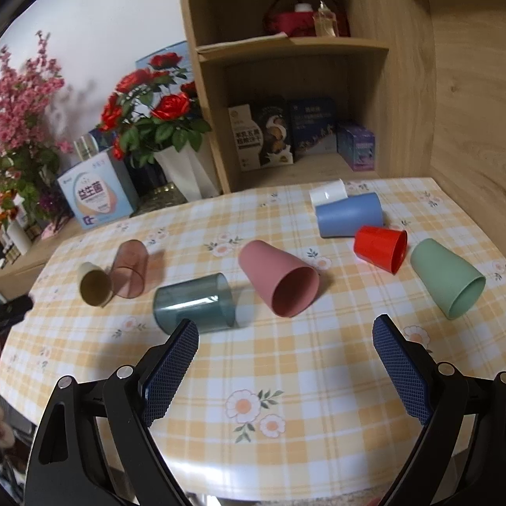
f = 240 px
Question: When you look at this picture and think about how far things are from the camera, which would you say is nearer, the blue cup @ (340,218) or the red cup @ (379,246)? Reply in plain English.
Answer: Looking at the blue cup @ (340,218) and the red cup @ (379,246), the camera sits closer to the red cup.

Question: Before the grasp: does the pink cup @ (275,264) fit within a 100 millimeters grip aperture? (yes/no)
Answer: yes

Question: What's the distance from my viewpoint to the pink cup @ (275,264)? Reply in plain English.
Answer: As far as I can tell, the pink cup @ (275,264) is 277 millimeters from the camera.

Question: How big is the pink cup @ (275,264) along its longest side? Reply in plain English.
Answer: The real-world length of the pink cup @ (275,264) comes to approximately 117 millimeters.

